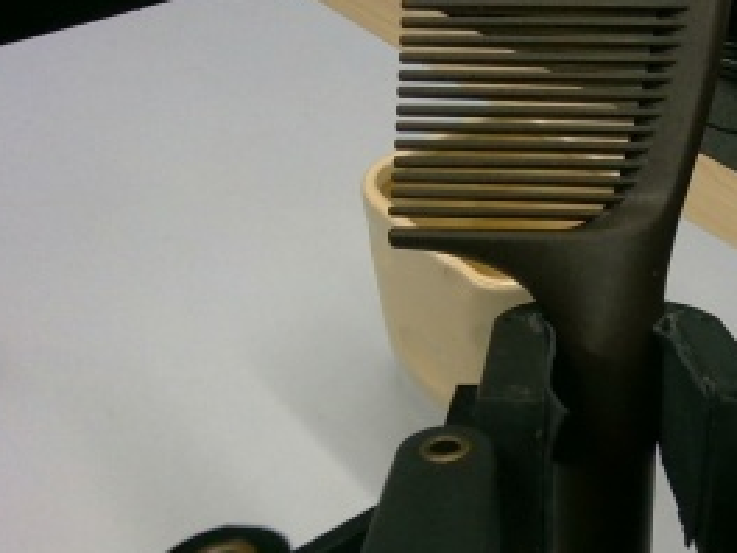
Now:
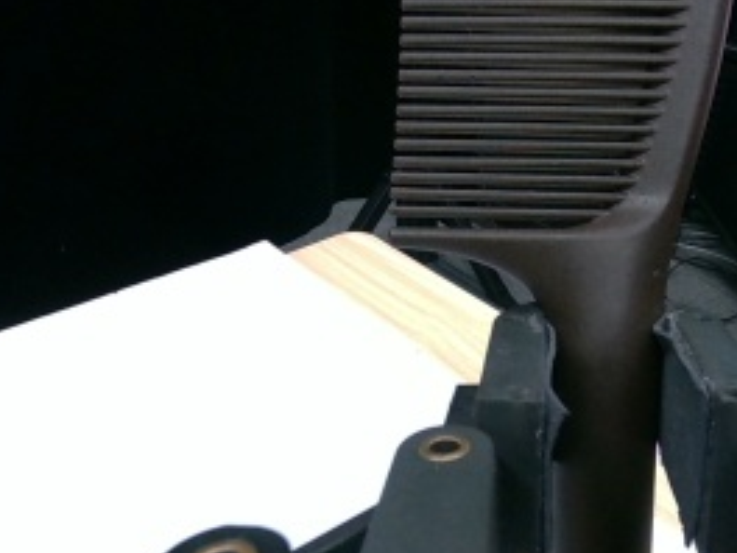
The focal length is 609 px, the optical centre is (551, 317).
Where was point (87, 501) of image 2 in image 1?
[146, 159]
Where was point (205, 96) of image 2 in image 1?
out of view
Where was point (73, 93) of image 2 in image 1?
out of view
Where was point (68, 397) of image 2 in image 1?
[115, 89]
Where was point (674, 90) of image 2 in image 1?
moved
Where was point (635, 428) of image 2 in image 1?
on the gripper
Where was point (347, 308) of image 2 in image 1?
[357, 31]
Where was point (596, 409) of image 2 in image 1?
on the gripper
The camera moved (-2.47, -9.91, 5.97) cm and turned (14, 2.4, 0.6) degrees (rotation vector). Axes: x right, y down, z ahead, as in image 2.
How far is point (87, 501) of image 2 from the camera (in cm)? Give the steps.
In image 1: (146, 159)
Lens distortion: small
Corrected for the turn = (146, 159) rotated by (-14, -2.4, -0.6) degrees = (121, 313)
Shift in y = 313 - 501 = -188 px
Pixels from centre = 313 - 317 = -4 px
Depth = (focal length * move down - pixels from centre * move ahead) / shift = (609 * (-9.91) - (-4) * 5.97) / (-188) = (-6035.19 - (-23.88)) / (-188) = -6011.31 / (-188) = 32.0 cm
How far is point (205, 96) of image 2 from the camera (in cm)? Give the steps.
In image 1: out of view, so can't triangulate
Estimated depth ≈ 81.1 cm
